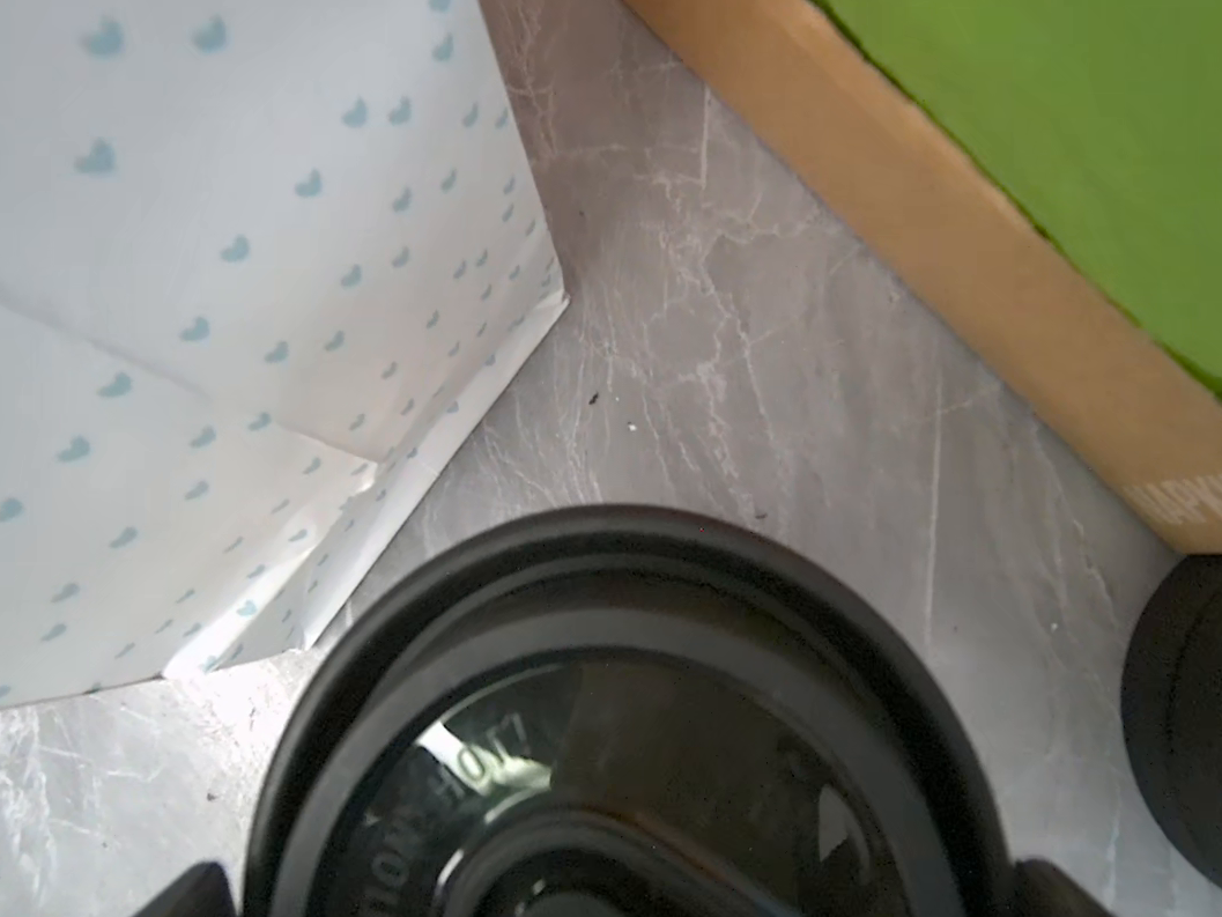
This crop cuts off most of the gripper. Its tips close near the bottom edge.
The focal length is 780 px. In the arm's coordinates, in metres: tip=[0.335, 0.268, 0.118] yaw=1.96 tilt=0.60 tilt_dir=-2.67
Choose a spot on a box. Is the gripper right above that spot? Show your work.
Box: pixel (1141, 418)
Going straight down, the gripper lands at: (648, 733)
Gap right in the image ≈ 0.106 m
Gap up in the image ≈ 0.068 m
Image right, in the arm's axes = (cos(yaw), sin(yaw)) = (cos(1.96), sin(1.96)) = (-0.379, 0.925)
Image up, in the arm's axes = (-sin(yaw), cos(yaw)) = (-0.925, -0.379)
Move = gap right × image right + gap up × image up = 0.106 × (-0.379, 0.925) + 0.068 × (-0.925, -0.379) = (-0.103, 0.072) m
New position = tip + move = (0.335, 0.268) + (-0.103, 0.072) = (0.232, 0.340) m
Length of the move = √((-0.103)² + 0.072²) = 0.126 m
Lined up (within 0.02 m)? 0.126 ≥ 0.02, so no
